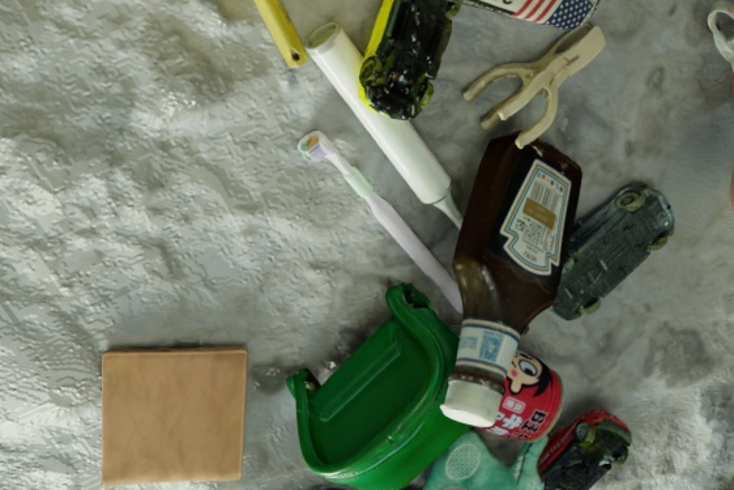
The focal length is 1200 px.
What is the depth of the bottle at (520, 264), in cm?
80.3
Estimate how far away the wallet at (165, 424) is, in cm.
86.0
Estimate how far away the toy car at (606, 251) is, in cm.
89.0
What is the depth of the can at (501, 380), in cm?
90.3
